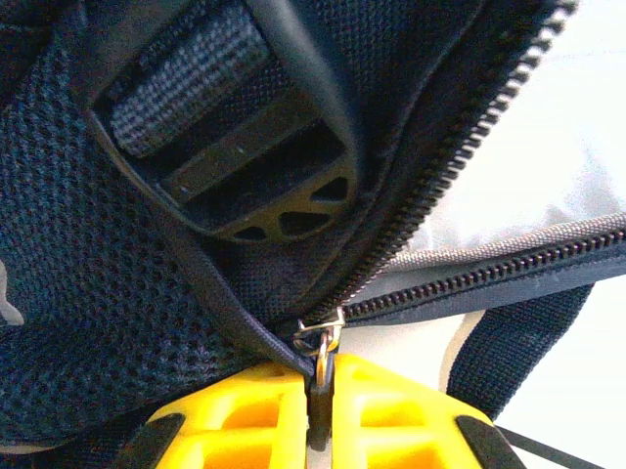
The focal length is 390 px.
Measured from the camera, the surface at <367, 363> is 8.5 cm away.
The estimated distance from the surface at <521, 429> to the surface at <204, 69> is 13.0 cm.
The range from the camera to the surface at <156, 429> is 6.0 cm.
The z-distance from the camera to the surface at <521, 429> is 11.6 cm.
